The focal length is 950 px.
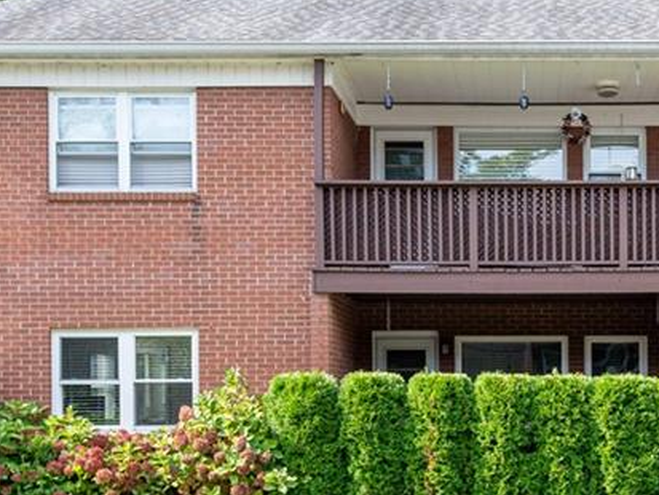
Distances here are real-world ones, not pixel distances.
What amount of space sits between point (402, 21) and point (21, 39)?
466 cm

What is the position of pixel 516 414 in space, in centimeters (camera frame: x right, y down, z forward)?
(203, 181, 1012)

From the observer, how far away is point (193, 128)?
12214 millimetres

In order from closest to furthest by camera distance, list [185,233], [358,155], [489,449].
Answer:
[489,449]
[185,233]
[358,155]

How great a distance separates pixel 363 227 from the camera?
38.1ft

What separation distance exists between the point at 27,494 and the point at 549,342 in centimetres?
713

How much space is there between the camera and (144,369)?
40.1ft

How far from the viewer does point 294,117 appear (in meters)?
12.0

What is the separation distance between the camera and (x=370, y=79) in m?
13.0

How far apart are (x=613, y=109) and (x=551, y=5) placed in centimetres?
177

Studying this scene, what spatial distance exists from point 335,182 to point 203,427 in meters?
3.20

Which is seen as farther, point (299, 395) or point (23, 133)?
point (23, 133)

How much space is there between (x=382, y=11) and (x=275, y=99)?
2.15 metres

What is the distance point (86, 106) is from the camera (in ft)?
40.7

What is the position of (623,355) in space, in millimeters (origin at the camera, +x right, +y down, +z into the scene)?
(4334, 1596, 13560)

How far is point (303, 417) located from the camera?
1045 centimetres

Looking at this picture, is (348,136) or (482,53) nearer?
(482,53)

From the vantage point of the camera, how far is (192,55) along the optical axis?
1188 centimetres

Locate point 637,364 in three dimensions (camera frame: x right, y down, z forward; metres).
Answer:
(4.54, 1.73, 13.50)

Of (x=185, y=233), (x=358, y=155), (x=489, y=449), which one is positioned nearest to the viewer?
(x=489, y=449)

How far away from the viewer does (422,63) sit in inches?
472

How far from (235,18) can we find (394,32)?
2.28 m

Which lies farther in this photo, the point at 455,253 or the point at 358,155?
the point at 358,155
